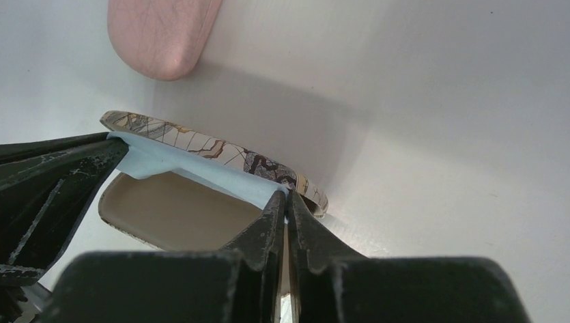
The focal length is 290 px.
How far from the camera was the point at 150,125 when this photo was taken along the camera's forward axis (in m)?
0.176

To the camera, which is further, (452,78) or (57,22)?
(57,22)

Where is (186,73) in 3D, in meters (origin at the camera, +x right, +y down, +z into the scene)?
(-0.068, -0.061, 0.202)

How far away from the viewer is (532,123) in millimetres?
151

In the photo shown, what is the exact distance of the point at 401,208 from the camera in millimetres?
185

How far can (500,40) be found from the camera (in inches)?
5.82

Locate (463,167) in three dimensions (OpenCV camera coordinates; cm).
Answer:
(10.3, 0.4, 16.7)

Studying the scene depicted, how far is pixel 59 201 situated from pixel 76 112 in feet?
0.470

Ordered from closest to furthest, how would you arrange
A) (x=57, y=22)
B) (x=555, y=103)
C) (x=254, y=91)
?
(x=555, y=103), (x=254, y=91), (x=57, y=22)

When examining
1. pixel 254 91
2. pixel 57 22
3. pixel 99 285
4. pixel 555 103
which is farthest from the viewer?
pixel 57 22

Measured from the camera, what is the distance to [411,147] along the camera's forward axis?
0.175m

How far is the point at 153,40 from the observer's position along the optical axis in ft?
0.598

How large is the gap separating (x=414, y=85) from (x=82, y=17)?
0.856 feet

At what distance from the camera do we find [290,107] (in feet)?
0.642

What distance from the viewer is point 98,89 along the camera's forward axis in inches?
9.91

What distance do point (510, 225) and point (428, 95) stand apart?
8.9cm

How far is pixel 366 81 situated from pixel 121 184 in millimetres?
192

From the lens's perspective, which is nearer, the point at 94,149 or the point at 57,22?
the point at 94,149

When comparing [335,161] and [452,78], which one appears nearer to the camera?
[452,78]

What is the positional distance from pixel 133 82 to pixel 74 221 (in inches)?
4.68

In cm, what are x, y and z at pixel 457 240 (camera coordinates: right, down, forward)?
(10.6, 4.8, 17.7)

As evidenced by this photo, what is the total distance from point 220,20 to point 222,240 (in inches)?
5.84

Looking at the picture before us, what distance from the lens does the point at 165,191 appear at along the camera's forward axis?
8.95 inches
